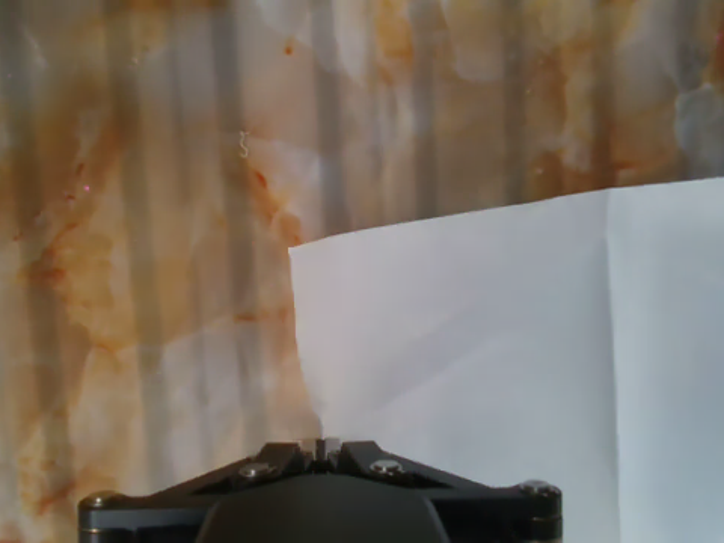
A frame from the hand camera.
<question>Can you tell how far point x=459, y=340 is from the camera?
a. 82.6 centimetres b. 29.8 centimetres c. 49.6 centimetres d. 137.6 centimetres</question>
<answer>b. 29.8 centimetres</answer>
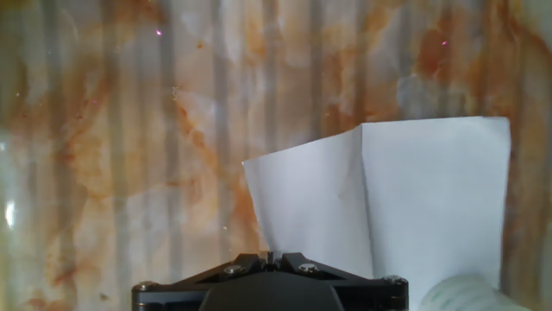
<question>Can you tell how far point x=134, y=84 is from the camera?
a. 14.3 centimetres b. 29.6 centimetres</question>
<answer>b. 29.6 centimetres</answer>
